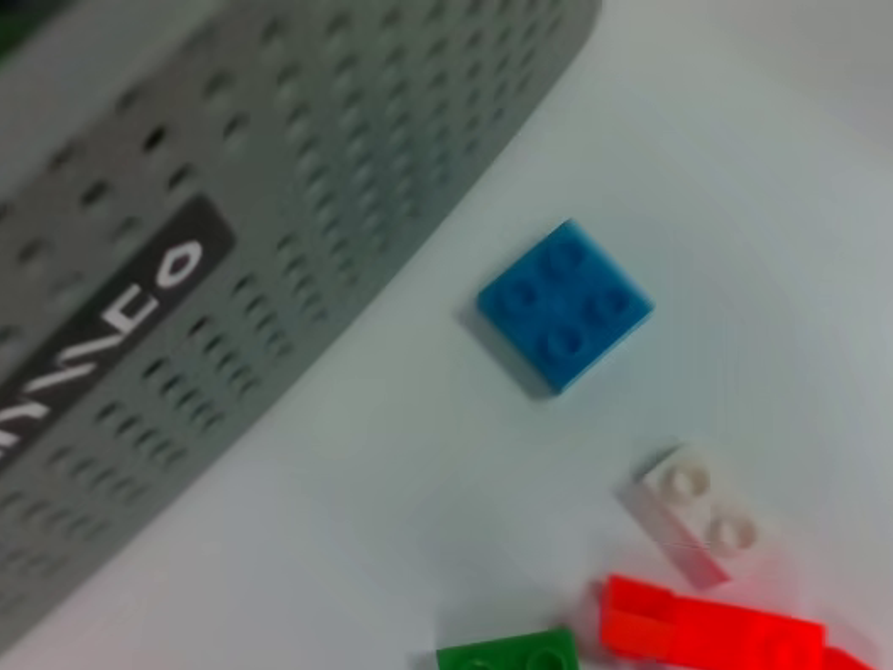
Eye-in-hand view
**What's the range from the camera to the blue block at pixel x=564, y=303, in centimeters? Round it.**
Depth: 25 cm.

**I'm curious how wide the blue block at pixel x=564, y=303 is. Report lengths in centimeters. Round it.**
Approximately 3 cm.

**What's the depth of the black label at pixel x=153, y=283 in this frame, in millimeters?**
Maybe 147 mm.

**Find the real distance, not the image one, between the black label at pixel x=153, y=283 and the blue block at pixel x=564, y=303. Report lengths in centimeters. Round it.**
That's roughly 12 cm.

